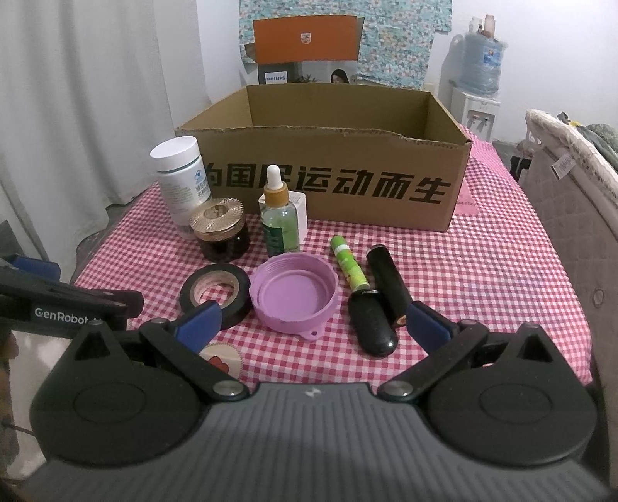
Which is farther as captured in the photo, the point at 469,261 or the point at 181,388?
the point at 469,261

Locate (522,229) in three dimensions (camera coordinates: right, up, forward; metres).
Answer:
(0.274, 0.010, 0.308)

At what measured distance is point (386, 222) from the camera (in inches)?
12.48

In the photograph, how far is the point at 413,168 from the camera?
10.41 inches

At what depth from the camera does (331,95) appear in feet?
1.418

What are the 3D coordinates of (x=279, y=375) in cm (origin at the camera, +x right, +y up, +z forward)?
(-2.6, -10.3, 19.7)

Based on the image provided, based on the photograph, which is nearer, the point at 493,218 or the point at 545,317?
the point at 545,317

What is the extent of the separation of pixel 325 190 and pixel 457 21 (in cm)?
192.0

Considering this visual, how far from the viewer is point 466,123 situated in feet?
5.154

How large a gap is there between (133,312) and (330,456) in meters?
0.172

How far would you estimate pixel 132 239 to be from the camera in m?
0.323

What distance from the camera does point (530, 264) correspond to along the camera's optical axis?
0.874 ft

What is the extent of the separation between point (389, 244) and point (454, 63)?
1.891 metres

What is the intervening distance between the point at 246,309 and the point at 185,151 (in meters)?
0.162

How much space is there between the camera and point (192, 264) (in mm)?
288

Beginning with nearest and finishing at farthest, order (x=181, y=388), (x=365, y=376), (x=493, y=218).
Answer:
(x=181, y=388)
(x=365, y=376)
(x=493, y=218)

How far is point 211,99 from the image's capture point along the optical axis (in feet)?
4.671

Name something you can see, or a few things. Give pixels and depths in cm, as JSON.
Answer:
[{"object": "black oval case", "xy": [372, 323], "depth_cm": 21.4}, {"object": "black cylinder", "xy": [387, 282], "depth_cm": 23.9}, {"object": "green tube", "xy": [348, 265], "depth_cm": 26.1}, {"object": "purple lid", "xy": [294, 295], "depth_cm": 25.1}, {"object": "tabletop", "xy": [502, 270], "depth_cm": 26.2}, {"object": "open cardboard box", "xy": [332, 185], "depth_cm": 29.7}]
